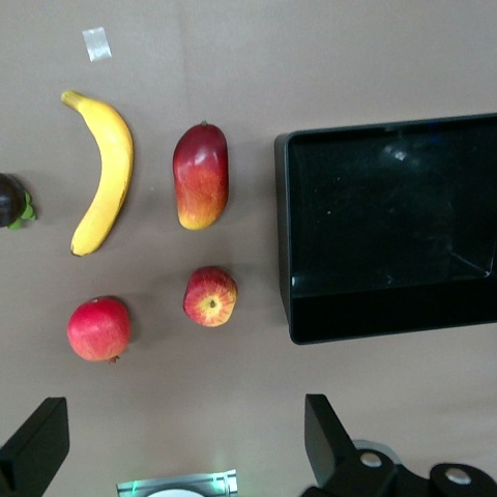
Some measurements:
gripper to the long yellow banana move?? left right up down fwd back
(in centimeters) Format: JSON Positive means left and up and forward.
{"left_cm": 10.9, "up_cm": 17.8, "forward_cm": 29.2}
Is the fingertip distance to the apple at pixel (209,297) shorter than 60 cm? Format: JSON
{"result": true}
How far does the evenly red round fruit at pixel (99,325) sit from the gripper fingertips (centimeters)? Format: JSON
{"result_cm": 34.8}
